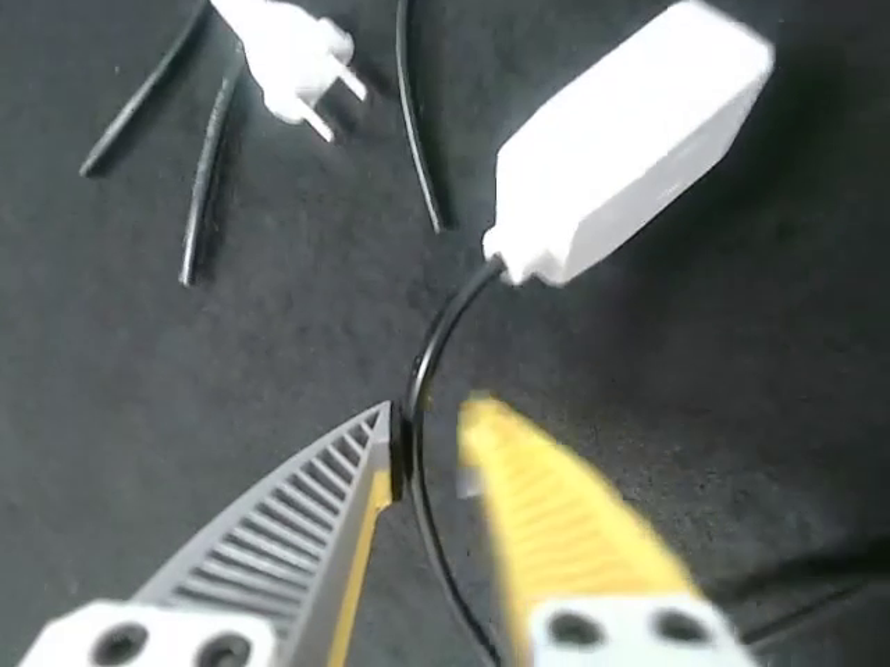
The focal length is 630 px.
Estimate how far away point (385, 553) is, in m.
0.17
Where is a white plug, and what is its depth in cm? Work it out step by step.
Pixel: (298, 52)
Opposite edges: (256, 78), (345, 32)
Apparent size = √((345 - 256)² + (78 - 32)²) = 100 px
Actual size ≈ 2.5 cm
Distance = focal length · actual size / apparent size = 630 · 2.5 / 100 = 15.8 cm
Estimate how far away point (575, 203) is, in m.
0.10
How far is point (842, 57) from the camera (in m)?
0.12
